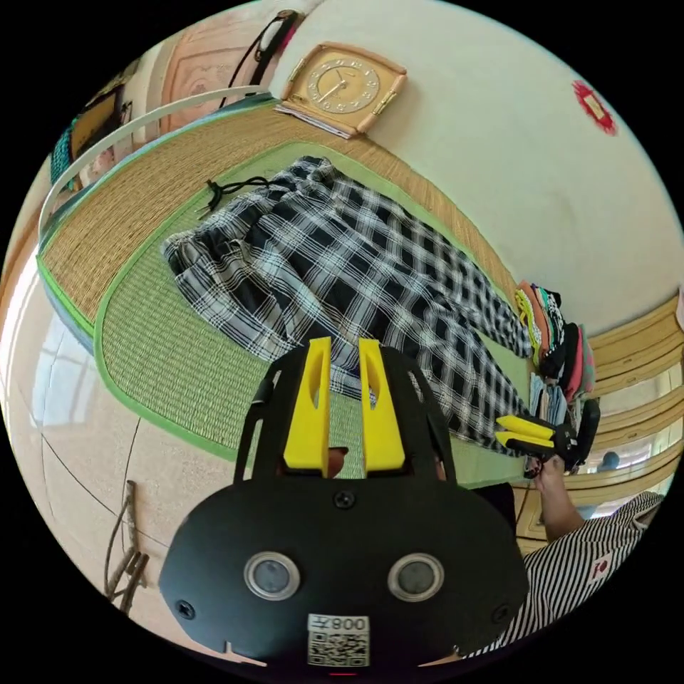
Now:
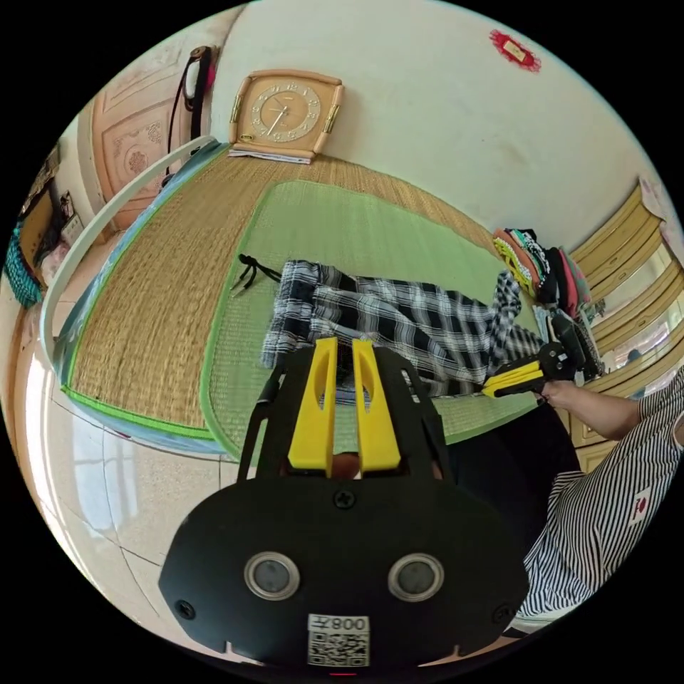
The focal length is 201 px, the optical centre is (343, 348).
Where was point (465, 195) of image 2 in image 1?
[501, 232]
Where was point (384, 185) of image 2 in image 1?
[417, 186]
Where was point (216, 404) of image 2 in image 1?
[109, 311]
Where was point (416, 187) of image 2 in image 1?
[453, 204]
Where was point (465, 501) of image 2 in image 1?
on the gripper
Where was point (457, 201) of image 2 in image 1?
[491, 234]
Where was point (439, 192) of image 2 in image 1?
[475, 218]
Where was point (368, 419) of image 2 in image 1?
moved
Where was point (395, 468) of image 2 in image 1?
on the gripper
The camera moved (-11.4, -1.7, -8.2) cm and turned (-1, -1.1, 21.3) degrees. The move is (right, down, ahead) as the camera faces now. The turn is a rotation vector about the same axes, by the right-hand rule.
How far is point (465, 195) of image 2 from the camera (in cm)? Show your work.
Same point in image 1: (501, 232)
Lens distortion: too large to triangulate
Depth by eye ≈ 73.5 cm
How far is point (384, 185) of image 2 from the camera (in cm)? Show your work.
Same point in image 1: (417, 186)
Lens distortion: too large to triangulate
Depth by eye ≈ 62.1 cm
